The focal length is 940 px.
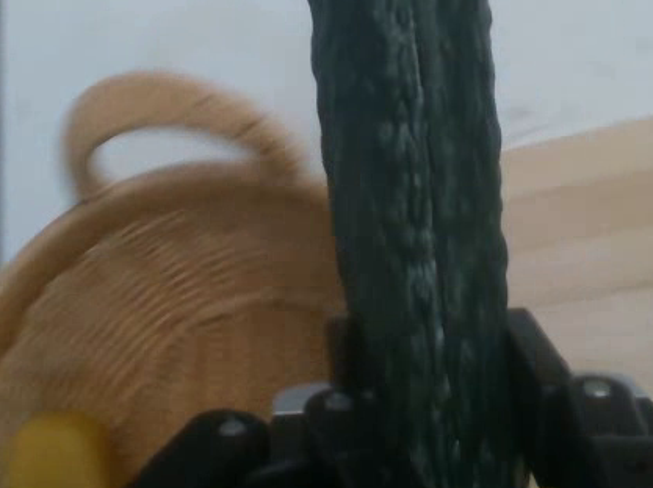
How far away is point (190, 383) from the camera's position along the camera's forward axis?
434 millimetres

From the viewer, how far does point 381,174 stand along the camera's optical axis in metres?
0.165

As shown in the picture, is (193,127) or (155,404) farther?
(155,404)

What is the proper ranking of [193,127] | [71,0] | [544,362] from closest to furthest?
[544,362]
[193,127]
[71,0]

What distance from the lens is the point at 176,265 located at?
427mm

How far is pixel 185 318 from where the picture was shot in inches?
17.10

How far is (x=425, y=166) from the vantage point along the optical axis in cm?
16.6

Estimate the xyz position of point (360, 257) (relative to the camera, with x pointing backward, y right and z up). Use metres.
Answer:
(-0.168, 0.006, -0.002)

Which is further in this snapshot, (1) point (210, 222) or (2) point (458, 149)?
(1) point (210, 222)

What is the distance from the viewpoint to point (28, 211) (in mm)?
503

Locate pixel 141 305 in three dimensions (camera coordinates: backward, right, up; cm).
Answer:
(-43.5, -8.5, -2.9)

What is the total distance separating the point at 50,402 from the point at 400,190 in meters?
0.312

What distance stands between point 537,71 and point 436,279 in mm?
269

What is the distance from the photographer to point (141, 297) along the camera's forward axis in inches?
17.07

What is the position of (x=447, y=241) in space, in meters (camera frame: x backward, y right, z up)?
(-0.168, 0.021, 0.000)

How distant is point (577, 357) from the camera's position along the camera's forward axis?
1.239ft

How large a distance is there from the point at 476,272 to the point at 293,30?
32.2 centimetres

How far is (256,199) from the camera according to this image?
1.310 ft

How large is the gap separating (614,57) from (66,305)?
0.262m

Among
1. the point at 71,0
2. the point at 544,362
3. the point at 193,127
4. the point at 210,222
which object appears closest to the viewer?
the point at 544,362

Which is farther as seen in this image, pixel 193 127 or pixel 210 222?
pixel 210 222

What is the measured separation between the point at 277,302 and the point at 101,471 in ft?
0.341

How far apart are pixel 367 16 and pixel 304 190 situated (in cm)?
22.6
